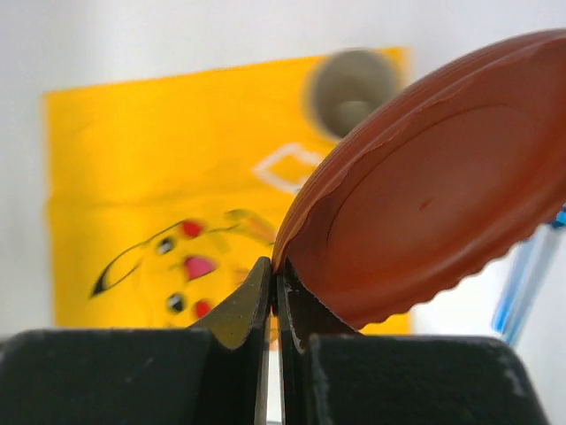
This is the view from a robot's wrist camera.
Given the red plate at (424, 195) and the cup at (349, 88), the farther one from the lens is the cup.
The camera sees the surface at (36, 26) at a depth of 55.1cm.
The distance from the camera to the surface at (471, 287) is 41.9cm.
